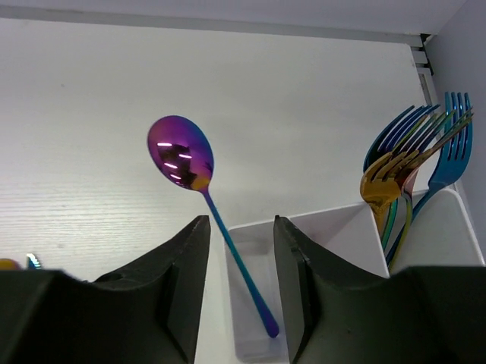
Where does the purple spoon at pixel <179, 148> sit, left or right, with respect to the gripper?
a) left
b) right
a)
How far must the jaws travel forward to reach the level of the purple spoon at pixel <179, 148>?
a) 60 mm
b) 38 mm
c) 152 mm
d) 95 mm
a)
